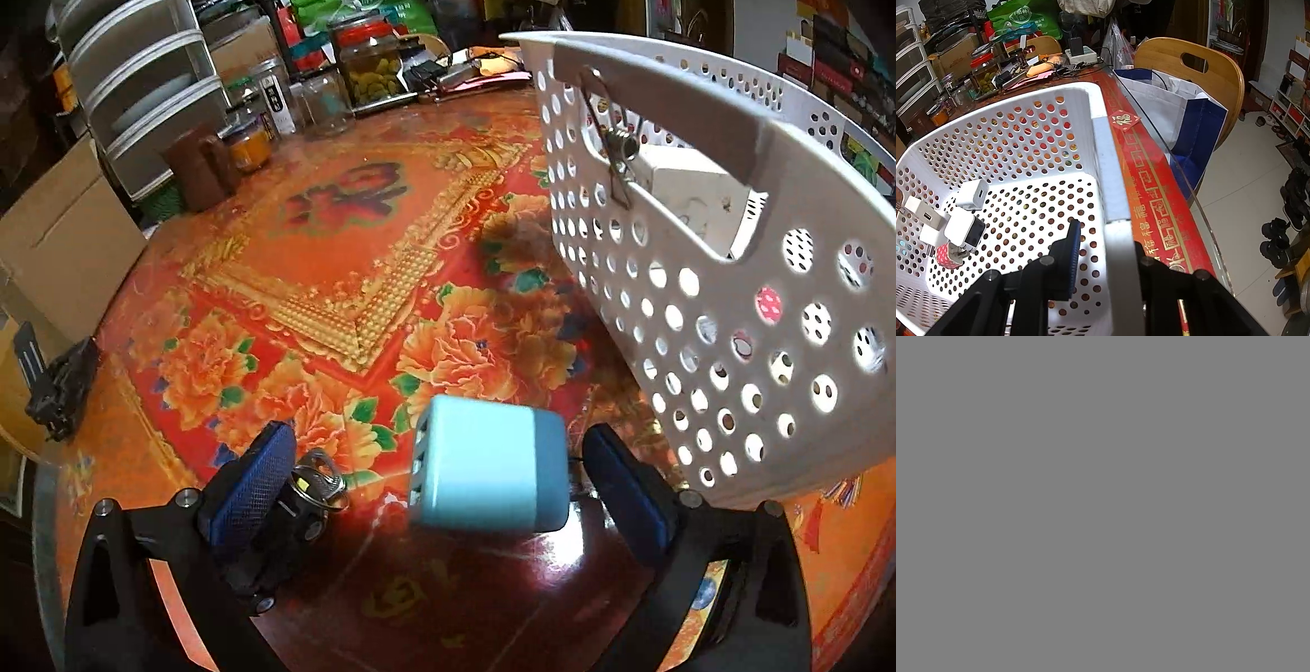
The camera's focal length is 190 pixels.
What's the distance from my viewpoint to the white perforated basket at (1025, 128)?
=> 19 centimetres
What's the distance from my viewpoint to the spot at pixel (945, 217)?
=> 18 centimetres
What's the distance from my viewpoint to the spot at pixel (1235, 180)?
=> 107 centimetres
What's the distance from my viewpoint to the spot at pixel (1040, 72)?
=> 51 centimetres
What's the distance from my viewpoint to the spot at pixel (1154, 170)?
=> 25 centimetres
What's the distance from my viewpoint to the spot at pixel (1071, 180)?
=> 23 centimetres
